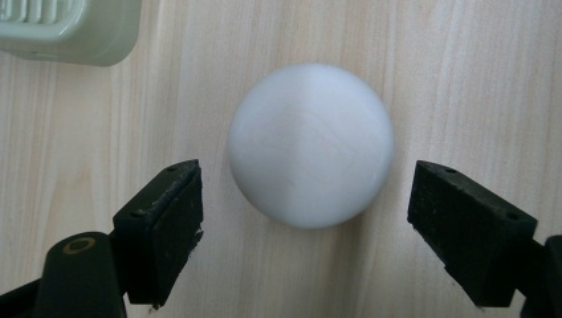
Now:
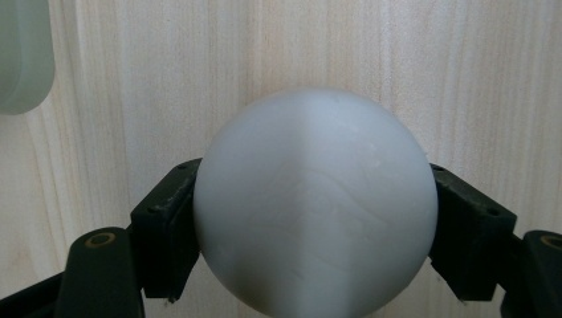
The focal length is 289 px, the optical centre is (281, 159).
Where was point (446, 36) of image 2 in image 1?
[443, 30]
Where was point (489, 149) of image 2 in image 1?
[479, 129]
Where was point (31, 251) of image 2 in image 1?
[92, 174]
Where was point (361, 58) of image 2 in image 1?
[370, 44]
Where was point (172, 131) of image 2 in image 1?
[214, 89]
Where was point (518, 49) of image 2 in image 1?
[508, 45]
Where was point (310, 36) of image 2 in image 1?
[331, 24]
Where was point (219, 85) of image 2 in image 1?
[255, 56]
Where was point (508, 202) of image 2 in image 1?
[496, 179]
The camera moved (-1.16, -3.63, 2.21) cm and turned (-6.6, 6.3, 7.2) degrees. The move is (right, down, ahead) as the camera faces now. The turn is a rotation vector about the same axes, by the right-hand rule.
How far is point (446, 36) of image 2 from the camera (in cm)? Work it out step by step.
Match in image 1: (443, 30)
Lens distortion: small
With the camera's turn undone = (443, 30) rotated by (6.6, -6.3, -7.2) degrees = (393, -22)
Shift in y = -22 - 36 = -58 px
Pixels from centre = -22 - 159 = -181 px
Depth = (focal length * move down - pixels from centre * move ahead) / shift = (289 * (-3.63) - (-181) * 2.21) / (-58) = (-1049.07 - (-400.01)) / (-58) = -649.06 / (-58) = 11.2 cm
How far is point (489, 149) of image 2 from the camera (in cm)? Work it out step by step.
Match in image 1: (479, 129)
Lens distortion: small
With the camera's turn undone = (479, 129) rotated by (6.6, -6.3, -7.2) degrees = (432, 76)
Shift in y = 76 - 149 = -73 px
Pixels from centre = 76 - 159 = -83 px
Depth = (focal length * move down - pixels from centre * move ahead) / shift = (289 * (-3.63) - (-83) * 2.21) / (-73) = (-1049.07 - (-183.43)) / (-73) = -865.64 / (-73) = 11.9 cm
